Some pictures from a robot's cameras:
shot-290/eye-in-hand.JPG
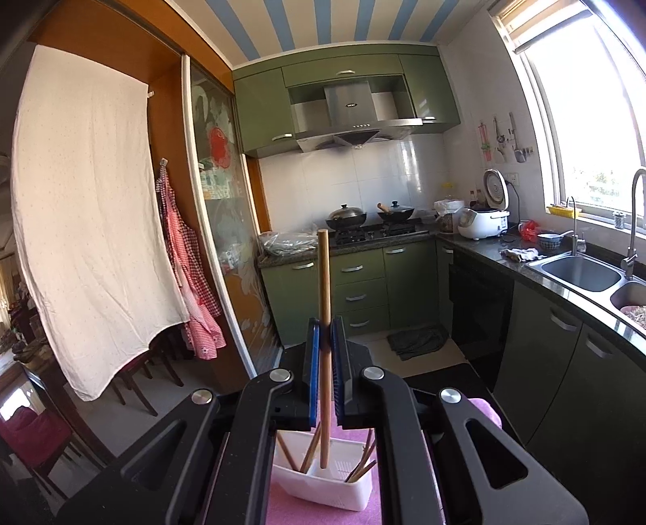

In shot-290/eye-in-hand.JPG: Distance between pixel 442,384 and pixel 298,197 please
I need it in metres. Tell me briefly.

I'd say 1.84 m.

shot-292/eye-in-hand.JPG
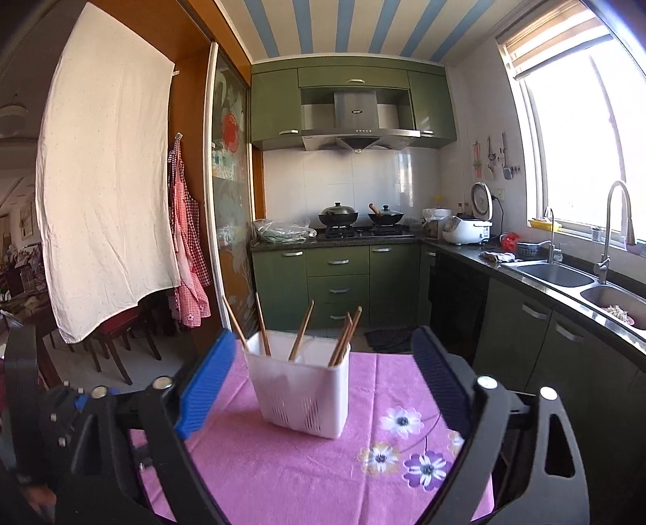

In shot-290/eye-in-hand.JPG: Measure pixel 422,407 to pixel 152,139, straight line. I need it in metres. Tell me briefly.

Roughly 1.57 m.

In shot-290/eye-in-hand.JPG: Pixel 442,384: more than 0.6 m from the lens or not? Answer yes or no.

Yes.

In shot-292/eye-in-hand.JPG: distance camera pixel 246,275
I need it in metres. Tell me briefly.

Roughly 1.78 m.

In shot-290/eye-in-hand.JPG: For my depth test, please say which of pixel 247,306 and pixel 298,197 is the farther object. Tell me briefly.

It's pixel 298,197.

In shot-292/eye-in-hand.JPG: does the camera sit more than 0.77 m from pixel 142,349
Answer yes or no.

Yes.

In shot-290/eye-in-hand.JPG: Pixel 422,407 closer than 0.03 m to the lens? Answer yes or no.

No.

